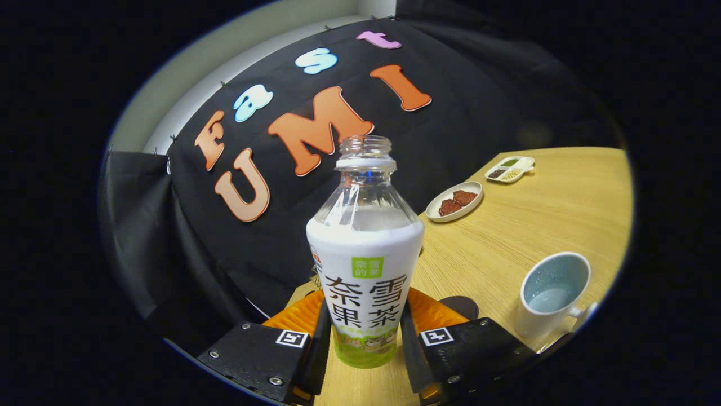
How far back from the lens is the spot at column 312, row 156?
24.2 inches.
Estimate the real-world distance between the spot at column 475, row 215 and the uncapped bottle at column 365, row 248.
17.1 inches.
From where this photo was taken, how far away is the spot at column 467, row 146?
25.2 inches.
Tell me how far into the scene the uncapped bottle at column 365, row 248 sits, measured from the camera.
2.8 inches.
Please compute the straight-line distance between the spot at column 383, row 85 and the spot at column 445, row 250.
28.4 inches.
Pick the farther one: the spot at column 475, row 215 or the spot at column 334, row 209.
The spot at column 475, row 215.
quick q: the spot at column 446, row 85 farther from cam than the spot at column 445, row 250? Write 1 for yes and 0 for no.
1
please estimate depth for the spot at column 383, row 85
23.1 inches.
